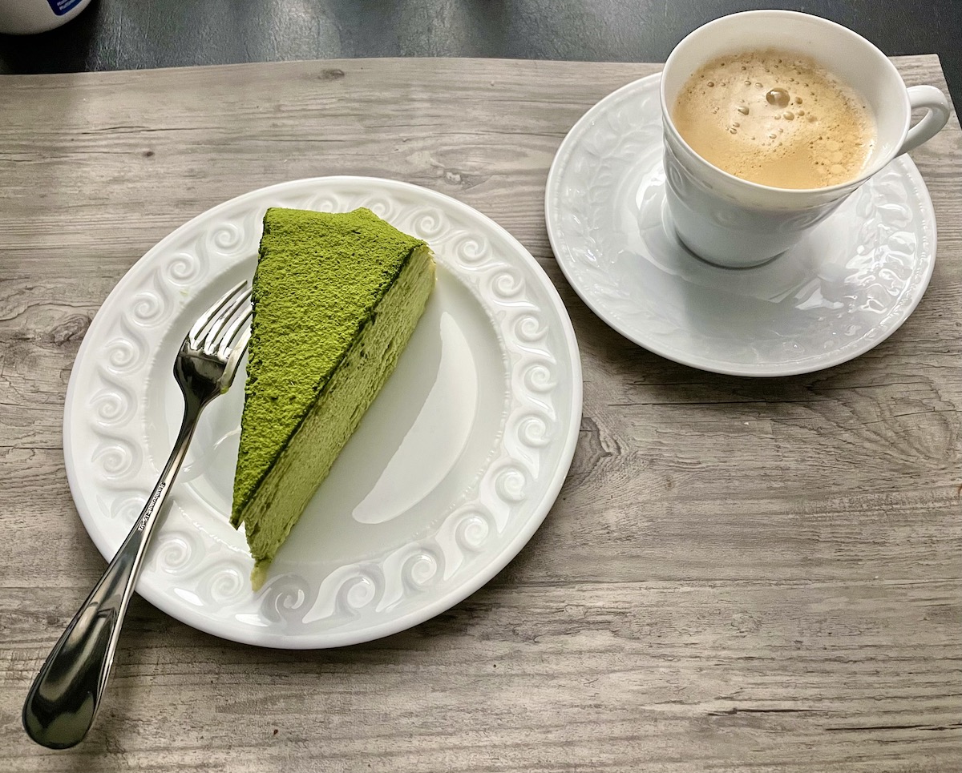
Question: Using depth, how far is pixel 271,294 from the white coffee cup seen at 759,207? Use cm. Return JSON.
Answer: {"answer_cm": 17.5}

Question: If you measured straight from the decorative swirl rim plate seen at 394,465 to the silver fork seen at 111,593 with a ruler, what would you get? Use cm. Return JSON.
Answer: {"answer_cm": 10.5}

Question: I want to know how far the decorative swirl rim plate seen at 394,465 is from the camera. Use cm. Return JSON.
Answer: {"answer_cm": 38.9}

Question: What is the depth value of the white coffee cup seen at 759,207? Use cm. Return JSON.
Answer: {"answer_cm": 36.9}

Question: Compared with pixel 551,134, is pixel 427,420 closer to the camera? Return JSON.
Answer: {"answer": true}

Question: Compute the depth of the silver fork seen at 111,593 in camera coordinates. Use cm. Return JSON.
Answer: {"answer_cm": 35.0}

